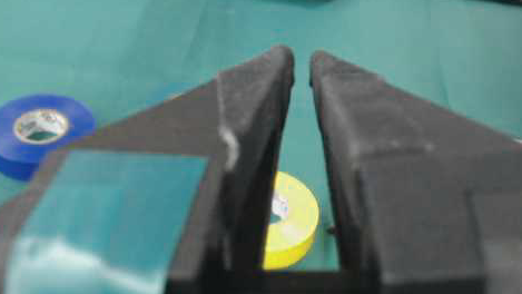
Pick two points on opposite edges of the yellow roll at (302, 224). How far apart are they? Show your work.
Real size ≈ 2.6 cm
Opposite edges: (277, 221), (316, 227)
Size in pixels = sqrt((316 - 277)^2 + (227 - 221)^2) = 39 px
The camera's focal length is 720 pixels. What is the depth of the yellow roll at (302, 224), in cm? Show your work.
Depth = focal length * real size / size in pixels = 720 * 2.6 / 39 = 48.0 cm
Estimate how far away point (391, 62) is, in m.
0.705
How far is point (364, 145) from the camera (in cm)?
9.4
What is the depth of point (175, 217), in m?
0.078
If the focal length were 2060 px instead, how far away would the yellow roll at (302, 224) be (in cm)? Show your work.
Depth = focal length * real size / size in pixels = 2060 * 2.6 / 39 = 137.3 cm
